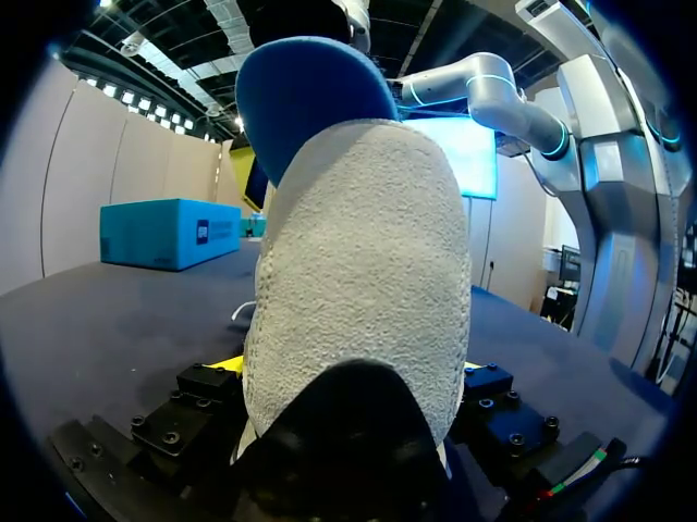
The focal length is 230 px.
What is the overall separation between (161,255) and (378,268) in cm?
46.4

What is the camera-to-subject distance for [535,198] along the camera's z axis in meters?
1.941

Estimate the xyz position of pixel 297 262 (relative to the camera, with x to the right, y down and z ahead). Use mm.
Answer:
(-15, -1, 72)

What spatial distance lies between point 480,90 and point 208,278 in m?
0.640

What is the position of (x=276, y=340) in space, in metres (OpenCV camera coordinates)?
(-0.022, 0.023, 0.068)

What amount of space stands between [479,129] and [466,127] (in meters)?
0.104

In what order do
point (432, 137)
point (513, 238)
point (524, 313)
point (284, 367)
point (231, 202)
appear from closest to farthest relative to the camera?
1. point (284, 367)
2. point (524, 313)
3. point (432, 137)
4. point (513, 238)
5. point (231, 202)

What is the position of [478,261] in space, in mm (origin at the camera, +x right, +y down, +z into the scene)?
(1409, -52, 2176)

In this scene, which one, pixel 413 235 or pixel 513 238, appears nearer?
pixel 413 235

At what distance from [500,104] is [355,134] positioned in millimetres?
460

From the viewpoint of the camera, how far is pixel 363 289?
68mm

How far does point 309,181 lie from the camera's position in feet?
0.264

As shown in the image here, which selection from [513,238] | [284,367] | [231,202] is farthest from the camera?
[231,202]

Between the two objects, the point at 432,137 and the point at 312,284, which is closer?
the point at 312,284

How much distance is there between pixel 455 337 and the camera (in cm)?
6.7

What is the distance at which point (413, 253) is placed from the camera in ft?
0.231

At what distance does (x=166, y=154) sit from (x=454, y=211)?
276.3 centimetres

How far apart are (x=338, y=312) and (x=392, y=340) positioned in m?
0.018

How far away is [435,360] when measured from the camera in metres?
0.064

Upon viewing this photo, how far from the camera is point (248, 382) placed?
69mm

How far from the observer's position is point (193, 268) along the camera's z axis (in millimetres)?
405

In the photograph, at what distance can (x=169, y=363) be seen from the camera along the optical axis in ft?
0.396

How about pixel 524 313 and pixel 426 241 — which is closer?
pixel 426 241
